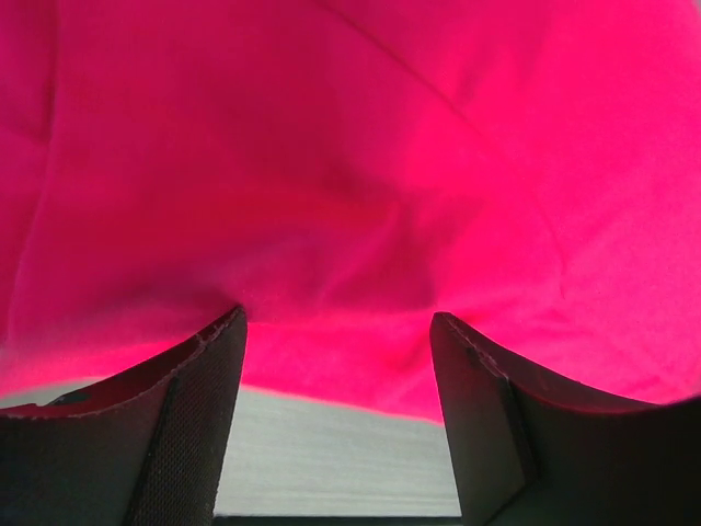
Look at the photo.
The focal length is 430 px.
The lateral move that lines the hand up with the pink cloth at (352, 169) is 0.4 cm right.
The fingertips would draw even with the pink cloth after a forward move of 2.8 cm.
